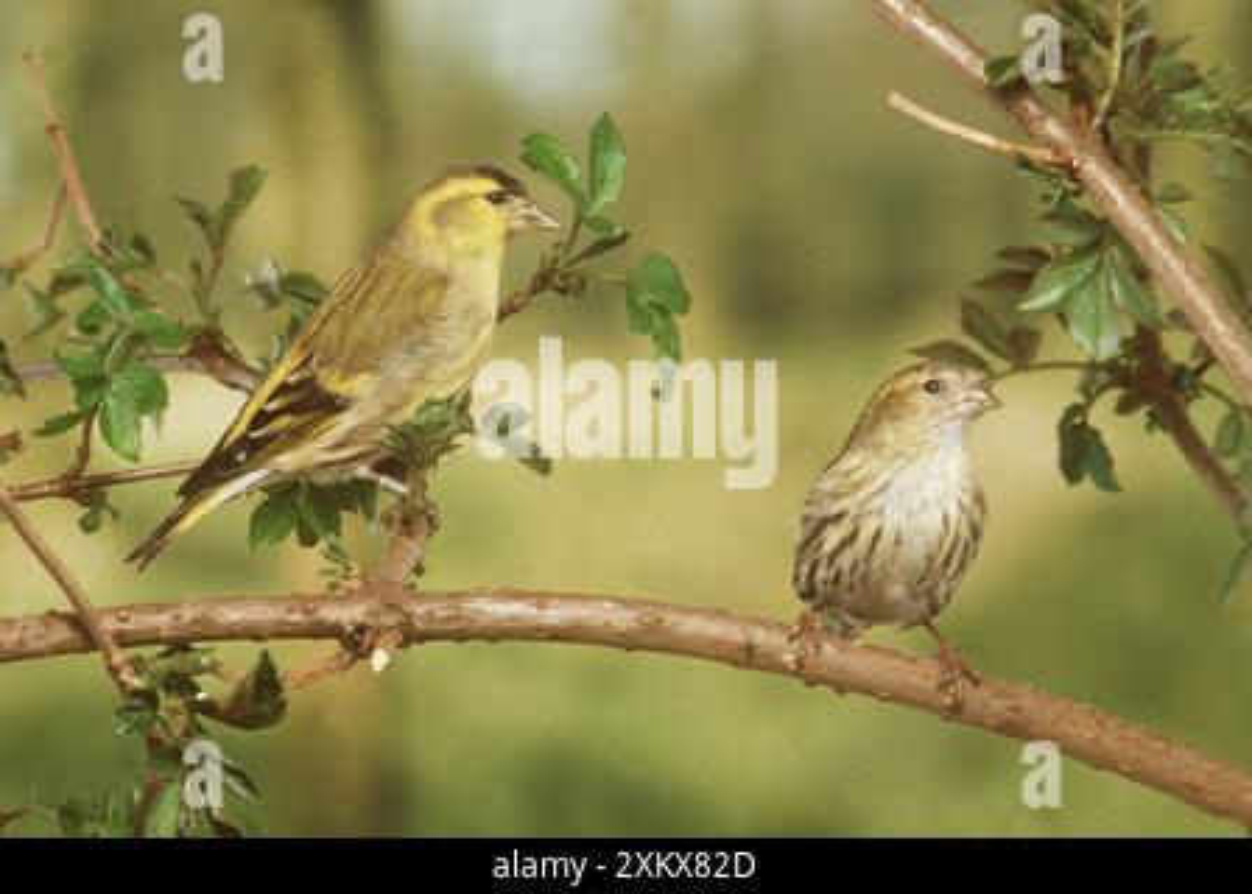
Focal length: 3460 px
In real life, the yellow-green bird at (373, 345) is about 113mm long.
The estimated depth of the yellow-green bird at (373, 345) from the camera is 740mm.
